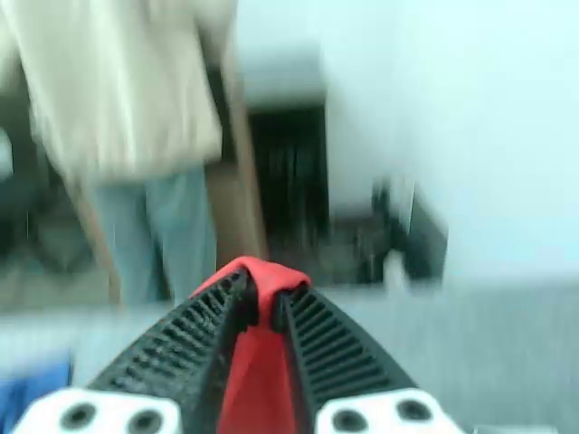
Question: Can you estimate how far the surface at (338, 279) is from the surface at (321, 27)?
A. 104 cm B. 68 cm C. 44 cm D. 29 cm
Answer: A

Question: Could you estimate how far the surface at (338, 279) is from the camera?
A. 173 cm B. 379 cm C. 833 cm D. 79 cm
Answer: A

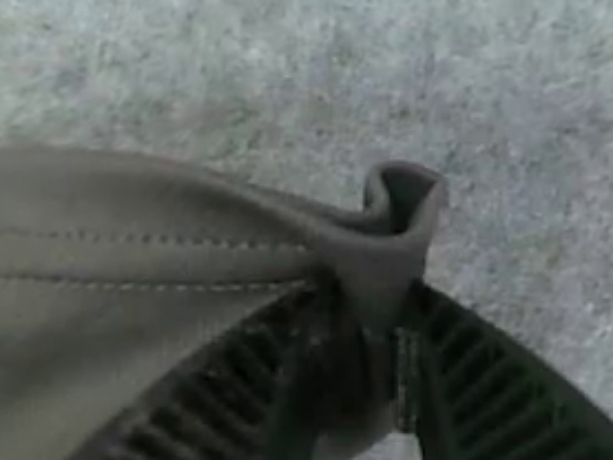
Question: Can you estimate how far the surface at (558, 67) is from the surface at (271, 178)?
A. 3 cm B. 2 cm C. 5 cm
Answer: C

Question: Could you estimate how far the surface at (109, 284) is from the camera?
A. 33 cm B. 73 cm C. 15 cm
Answer: C

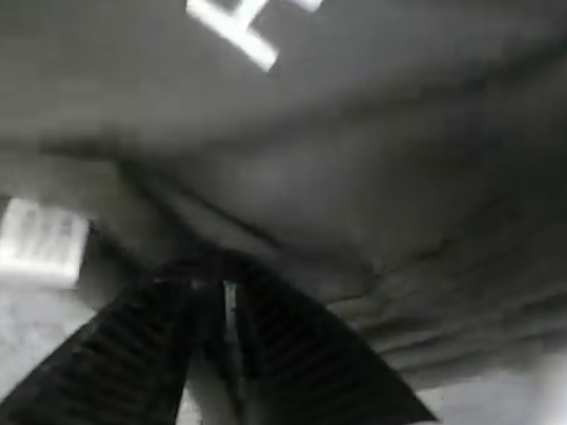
Question: Can you estimate how far the surface at (341, 86) is from the surface at (522, 39)?
A. 2 cm B. 3 cm
Answer: B

Question: Could you estimate how far the surface at (353, 5) is from the camera?
A. 20 cm B. 37 cm C. 10 cm
Answer: C

